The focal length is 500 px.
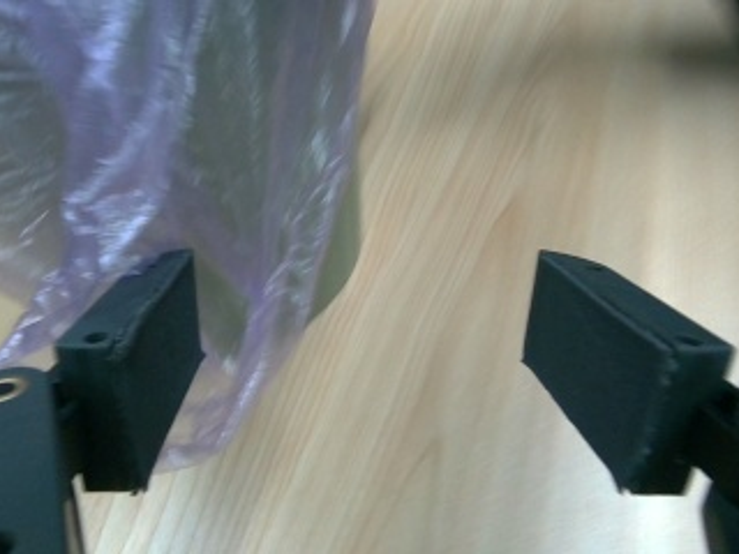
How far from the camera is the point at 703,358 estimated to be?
0.072m

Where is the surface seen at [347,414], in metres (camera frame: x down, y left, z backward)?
(0.058, 0.010, -0.211)

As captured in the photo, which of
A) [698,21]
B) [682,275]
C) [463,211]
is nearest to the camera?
[682,275]

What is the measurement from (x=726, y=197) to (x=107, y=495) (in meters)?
0.326

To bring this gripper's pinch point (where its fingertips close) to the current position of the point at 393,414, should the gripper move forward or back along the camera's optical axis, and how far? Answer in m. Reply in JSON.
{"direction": "forward", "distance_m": 0.097}

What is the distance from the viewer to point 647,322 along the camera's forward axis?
0.259ft

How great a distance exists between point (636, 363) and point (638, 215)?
0.219 m

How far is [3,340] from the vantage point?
254mm

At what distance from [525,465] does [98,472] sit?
0.161 meters

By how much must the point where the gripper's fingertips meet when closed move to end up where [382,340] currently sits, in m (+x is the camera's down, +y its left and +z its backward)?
(0.027, -0.006, -0.122)

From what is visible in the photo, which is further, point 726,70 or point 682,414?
point 726,70

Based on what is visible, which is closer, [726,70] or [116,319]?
[116,319]

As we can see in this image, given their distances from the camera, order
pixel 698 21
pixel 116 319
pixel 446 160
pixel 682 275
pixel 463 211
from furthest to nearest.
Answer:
pixel 698 21 → pixel 446 160 → pixel 463 211 → pixel 682 275 → pixel 116 319

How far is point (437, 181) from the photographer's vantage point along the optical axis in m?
0.304

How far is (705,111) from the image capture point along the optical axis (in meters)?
0.319

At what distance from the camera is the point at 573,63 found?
373 mm

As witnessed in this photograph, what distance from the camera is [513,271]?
0.830 feet

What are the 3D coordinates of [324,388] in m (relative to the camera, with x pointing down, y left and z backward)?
(0.049, 0.020, -0.220)

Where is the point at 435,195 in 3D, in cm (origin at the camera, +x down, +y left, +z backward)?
(-4.8, -3.7, -29.6)

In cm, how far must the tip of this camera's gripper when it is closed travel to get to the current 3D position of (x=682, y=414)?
6.1

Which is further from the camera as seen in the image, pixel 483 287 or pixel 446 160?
pixel 446 160

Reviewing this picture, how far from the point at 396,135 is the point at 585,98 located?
0.413 feet

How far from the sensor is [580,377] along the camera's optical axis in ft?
0.297

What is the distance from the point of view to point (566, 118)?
33.0 centimetres

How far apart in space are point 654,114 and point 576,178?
0.080 m

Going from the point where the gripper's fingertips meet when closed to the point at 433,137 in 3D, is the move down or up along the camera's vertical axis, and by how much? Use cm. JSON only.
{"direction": "up", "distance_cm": 9.4}

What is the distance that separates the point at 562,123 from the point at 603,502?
0.763 ft
